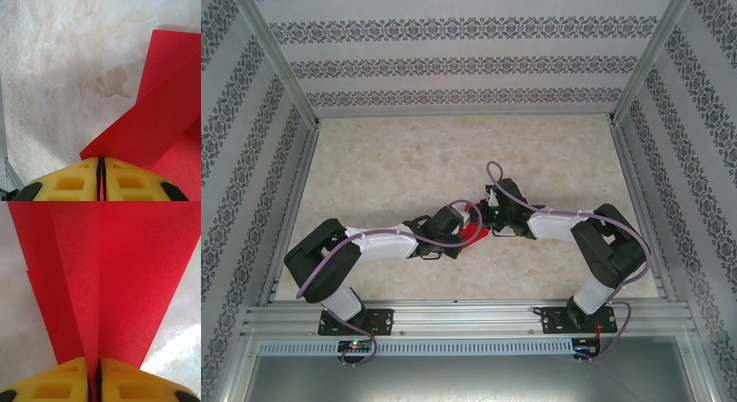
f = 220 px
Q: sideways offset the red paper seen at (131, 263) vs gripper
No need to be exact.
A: Right by 17 mm
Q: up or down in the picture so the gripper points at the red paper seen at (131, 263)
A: Up
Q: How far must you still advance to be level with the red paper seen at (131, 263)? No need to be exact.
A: 33 mm
